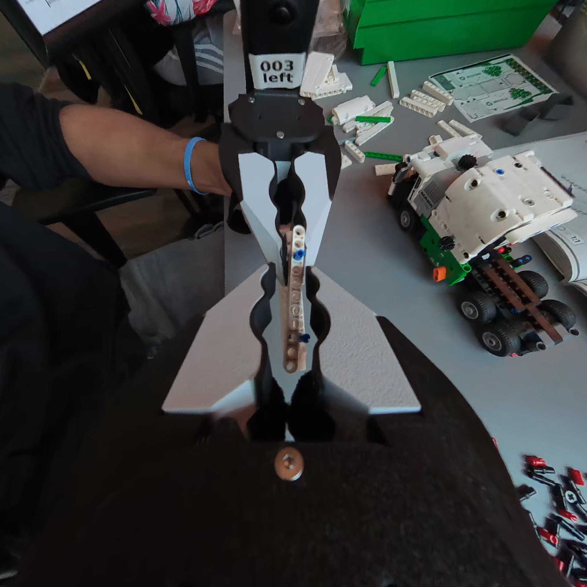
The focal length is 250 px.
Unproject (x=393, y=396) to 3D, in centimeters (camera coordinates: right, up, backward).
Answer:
(2.7, -2.8, -6.6)

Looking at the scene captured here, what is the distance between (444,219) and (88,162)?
1.498ft

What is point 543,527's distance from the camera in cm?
18.4

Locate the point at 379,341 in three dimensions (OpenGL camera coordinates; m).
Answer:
(0.029, -0.016, -0.084)

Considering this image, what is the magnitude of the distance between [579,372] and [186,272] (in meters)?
0.51

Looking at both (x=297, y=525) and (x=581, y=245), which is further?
(x=581, y=245)

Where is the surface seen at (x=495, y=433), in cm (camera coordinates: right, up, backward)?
(17.1, -11.9, -20.8)

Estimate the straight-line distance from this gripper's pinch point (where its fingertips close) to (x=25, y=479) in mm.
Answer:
376

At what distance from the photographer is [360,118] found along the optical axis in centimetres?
34.8

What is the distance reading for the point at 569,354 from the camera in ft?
0.75

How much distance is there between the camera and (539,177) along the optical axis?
18.4 cm

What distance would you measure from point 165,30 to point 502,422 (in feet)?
3.78

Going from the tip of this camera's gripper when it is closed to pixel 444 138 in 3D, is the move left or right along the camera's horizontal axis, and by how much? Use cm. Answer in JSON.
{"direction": "right", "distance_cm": 21.0}

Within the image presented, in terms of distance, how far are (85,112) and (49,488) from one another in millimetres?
455

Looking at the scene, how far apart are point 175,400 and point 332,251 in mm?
243

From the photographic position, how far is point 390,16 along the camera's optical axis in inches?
13.85

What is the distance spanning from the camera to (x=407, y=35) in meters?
0.38

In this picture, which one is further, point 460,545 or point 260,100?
point 260,100

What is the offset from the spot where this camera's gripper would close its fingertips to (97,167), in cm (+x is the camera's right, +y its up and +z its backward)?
(-27.7, 16.3, -19.6)

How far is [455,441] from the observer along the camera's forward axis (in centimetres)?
5.7

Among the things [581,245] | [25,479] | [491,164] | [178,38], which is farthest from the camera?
[178,38]

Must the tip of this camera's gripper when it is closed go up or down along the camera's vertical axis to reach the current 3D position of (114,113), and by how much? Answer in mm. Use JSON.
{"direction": "up", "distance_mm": 223}

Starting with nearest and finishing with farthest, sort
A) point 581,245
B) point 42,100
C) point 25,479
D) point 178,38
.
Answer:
1. point 581,245
2. point 25,479
3. point 42,100
4. point 178,38

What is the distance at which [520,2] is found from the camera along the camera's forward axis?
0.35 m

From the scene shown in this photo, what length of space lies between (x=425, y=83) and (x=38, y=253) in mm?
586

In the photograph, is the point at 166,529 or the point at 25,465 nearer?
the point at 166,529

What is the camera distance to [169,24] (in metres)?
0.62
